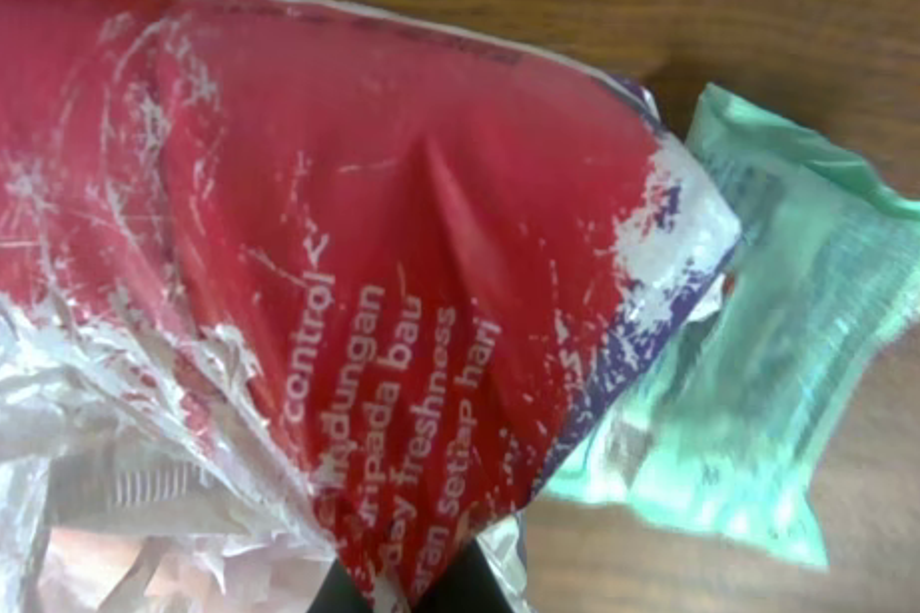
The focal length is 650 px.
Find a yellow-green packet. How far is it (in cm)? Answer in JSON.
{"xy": [857, 256], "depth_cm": 16.0}
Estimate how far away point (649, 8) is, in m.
0.189
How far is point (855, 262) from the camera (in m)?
0.160
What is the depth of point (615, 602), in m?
0.233
